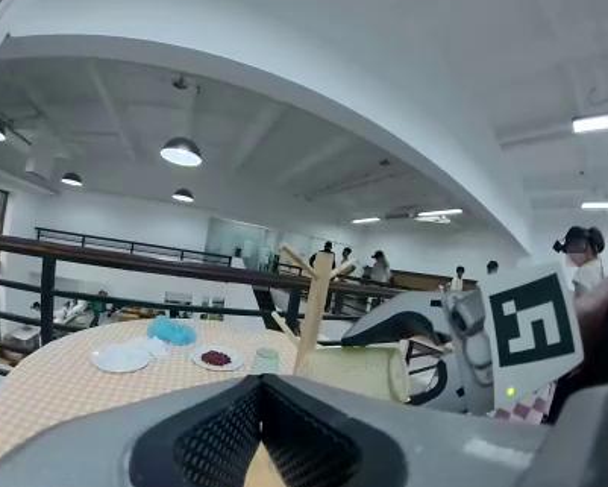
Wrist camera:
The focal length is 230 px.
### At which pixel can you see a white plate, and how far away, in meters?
column 120, row 358, 0.4m

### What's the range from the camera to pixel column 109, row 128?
3.4m

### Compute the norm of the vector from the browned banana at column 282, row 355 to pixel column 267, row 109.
not in frame

